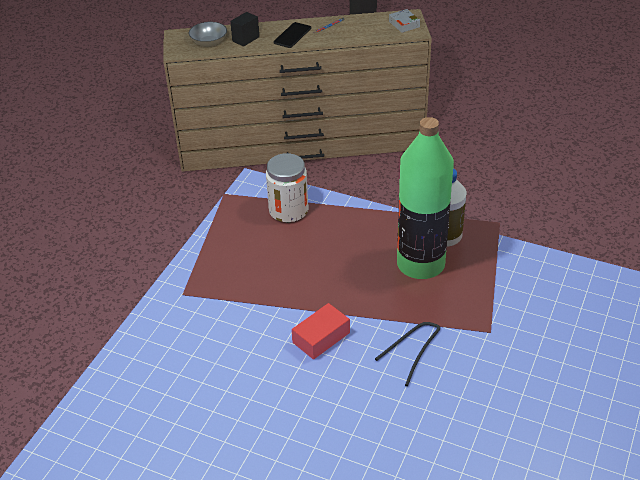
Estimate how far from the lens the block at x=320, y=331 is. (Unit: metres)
1.57
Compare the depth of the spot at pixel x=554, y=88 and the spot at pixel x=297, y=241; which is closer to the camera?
spot at pixel x=297, y=241
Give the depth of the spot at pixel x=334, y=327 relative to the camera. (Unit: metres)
1.58
